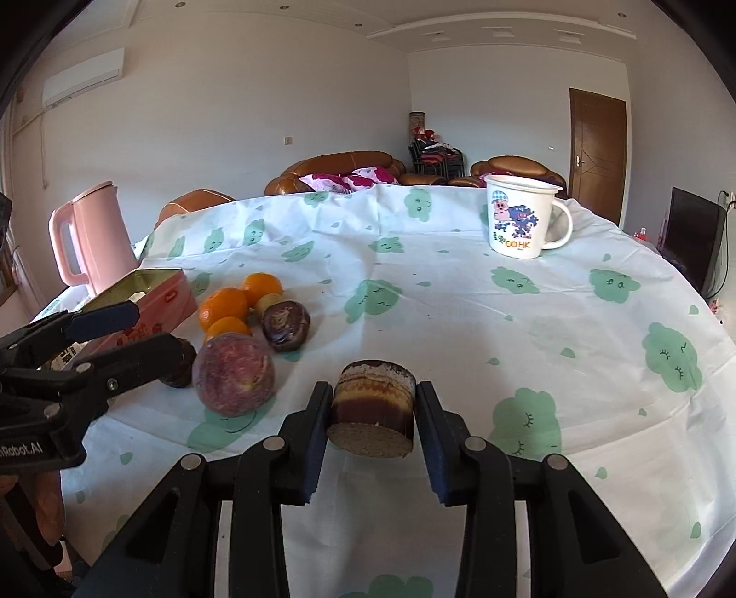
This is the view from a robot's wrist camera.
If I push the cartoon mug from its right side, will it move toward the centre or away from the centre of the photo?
toward the centre
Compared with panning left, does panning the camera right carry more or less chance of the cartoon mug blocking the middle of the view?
more
